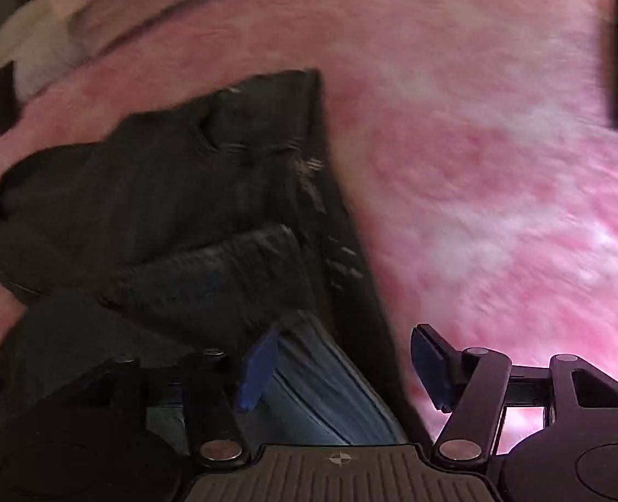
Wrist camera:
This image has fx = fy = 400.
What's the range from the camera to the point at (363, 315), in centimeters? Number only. 27.1
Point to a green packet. Green packet not visible
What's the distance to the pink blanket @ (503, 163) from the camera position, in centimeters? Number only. 29.2
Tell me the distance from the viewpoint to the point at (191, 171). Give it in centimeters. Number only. 40.7
